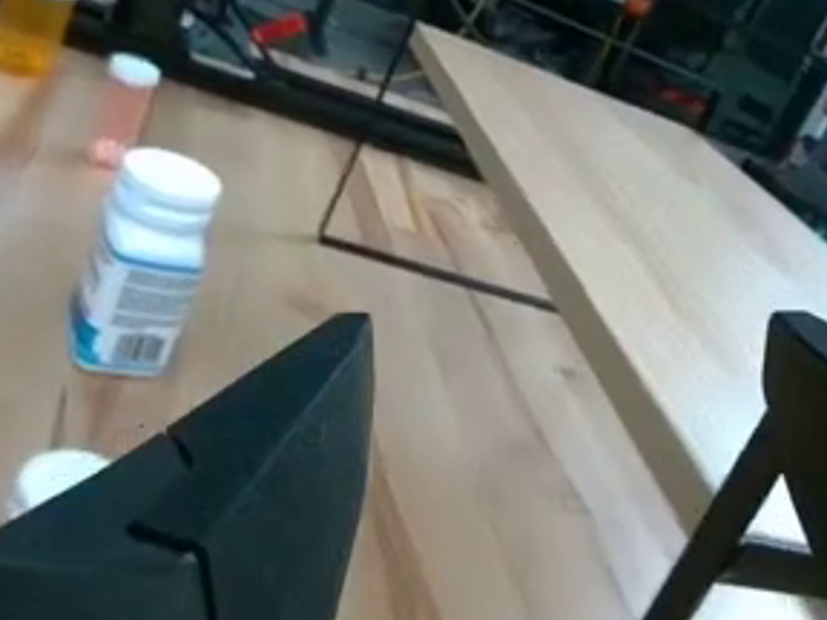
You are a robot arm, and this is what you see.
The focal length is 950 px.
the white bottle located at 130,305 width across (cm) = 4
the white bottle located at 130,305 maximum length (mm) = 90
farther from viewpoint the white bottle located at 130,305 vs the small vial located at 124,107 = small vial
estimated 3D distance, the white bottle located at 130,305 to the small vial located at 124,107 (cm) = 21
